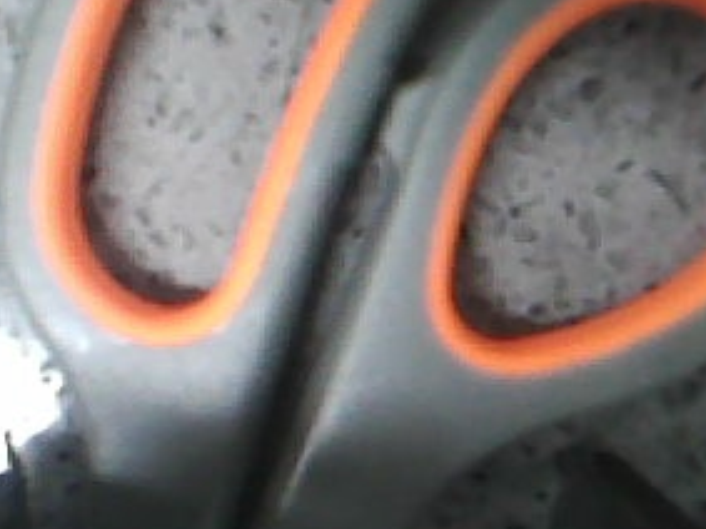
Give me the depth of point (557, 410). I need it in inches. Leave out the unit.
Answer: 4.6
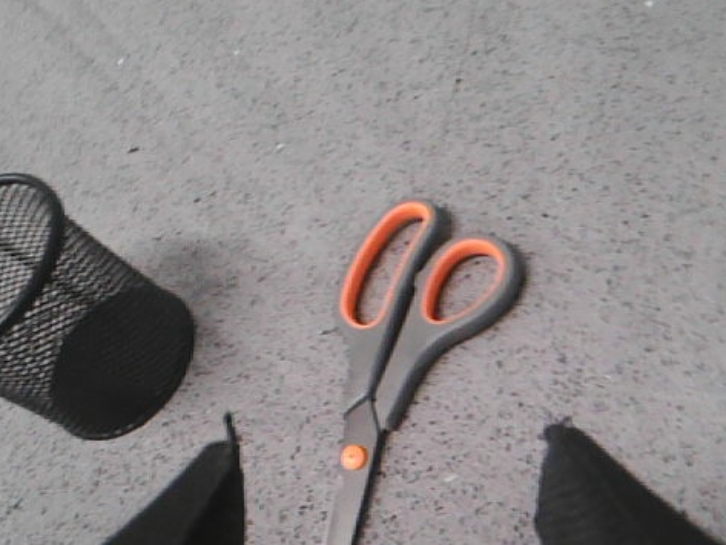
Give me the depth of point (633, 398). I need it in inches. Leave out the unit.
Answer: 10.6
